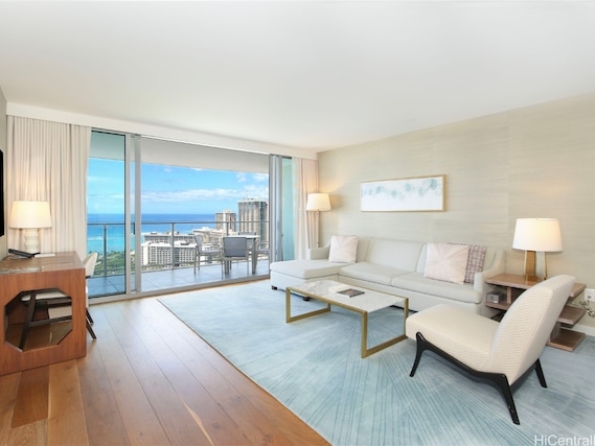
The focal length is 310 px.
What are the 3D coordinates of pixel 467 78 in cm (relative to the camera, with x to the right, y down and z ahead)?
(151, -128, 283)

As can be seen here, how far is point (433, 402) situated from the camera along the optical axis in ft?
6.65

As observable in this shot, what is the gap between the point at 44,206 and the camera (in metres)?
3.23

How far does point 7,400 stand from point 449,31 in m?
3.77

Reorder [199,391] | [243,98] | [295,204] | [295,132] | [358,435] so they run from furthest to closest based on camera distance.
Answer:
[295,204]
[295,132]
[243,98]
[199,391]
[358,435]

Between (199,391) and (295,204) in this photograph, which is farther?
(295,204)

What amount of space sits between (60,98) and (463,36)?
378 centimetres

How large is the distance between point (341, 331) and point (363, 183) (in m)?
2.91

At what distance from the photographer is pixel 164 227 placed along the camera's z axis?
6.36 meters

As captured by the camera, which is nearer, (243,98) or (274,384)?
(274,384)

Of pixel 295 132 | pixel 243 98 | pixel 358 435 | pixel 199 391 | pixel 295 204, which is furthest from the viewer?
pixel 295 204

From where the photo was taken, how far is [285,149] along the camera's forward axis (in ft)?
18.8

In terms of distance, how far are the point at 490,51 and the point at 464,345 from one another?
211 cm

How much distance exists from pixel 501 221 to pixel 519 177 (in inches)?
21.4

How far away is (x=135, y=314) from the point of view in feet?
11.9

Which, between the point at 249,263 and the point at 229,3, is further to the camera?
the point at 249,263

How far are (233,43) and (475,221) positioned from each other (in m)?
3.50

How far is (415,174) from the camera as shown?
464 centimetres

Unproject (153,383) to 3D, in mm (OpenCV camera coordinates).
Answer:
(-1034, 1151, 2184)

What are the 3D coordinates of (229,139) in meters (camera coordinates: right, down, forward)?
(-1.11, -1.35, 5.01)

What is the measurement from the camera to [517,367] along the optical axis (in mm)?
1894

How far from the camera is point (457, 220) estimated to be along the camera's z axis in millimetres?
4202

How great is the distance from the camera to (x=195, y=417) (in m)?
1.84
